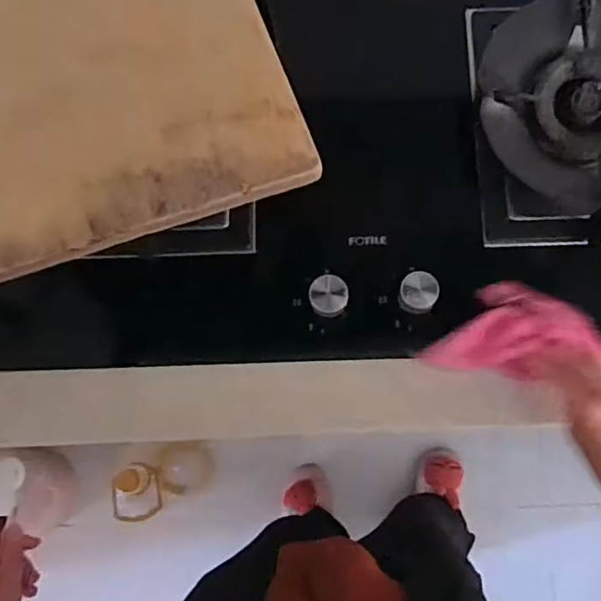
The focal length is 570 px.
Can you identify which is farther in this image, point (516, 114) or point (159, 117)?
point (516, 114)

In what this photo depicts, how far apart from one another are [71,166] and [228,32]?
16.3 centimetres

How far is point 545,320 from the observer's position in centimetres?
54.3

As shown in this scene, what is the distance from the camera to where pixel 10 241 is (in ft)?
1.382

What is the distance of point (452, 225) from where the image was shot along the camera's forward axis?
1.966 ft

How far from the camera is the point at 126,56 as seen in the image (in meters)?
0.484

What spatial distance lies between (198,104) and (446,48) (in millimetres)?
325

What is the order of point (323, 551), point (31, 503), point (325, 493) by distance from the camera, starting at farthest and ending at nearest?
point (325, 493) → point (31, 503) → point (323, 551)

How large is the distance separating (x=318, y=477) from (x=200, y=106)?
102.2 cm

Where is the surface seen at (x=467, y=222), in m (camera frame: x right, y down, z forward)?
(0.180, -0.082, 0.600)

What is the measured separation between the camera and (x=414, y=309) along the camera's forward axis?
55.4 cm

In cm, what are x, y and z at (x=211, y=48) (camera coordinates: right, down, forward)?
(-6.7, -19.9, 47.1)

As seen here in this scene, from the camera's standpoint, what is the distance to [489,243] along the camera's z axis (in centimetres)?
59.5

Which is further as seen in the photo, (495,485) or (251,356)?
(495,485)

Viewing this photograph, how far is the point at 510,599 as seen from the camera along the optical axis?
1280mm

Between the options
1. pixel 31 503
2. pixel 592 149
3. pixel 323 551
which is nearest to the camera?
pixel 323 551

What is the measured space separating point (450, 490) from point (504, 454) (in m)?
0.216

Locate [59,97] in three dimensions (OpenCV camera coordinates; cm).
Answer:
(-18.6, -15.8, 47.3)

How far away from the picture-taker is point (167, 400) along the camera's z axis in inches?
29.72

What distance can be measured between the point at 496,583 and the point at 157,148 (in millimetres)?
1305

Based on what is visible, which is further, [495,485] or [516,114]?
[495,485]

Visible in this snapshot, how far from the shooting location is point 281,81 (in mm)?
454

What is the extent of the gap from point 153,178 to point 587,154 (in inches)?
16.76
